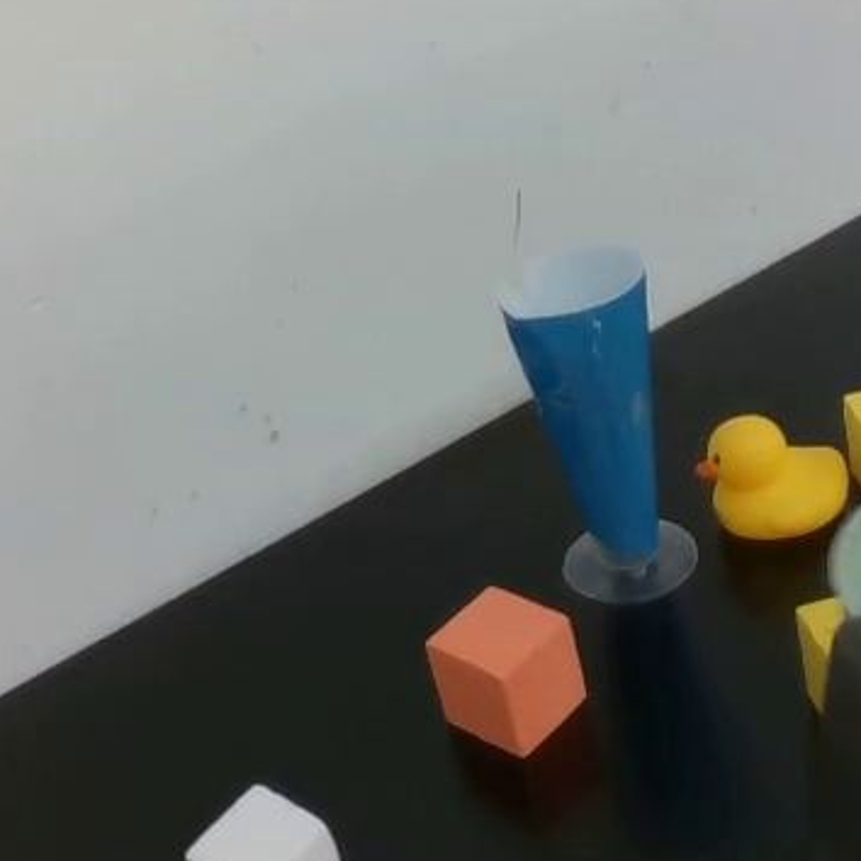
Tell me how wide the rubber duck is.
around 52 mm

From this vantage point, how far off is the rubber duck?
around 578 mm

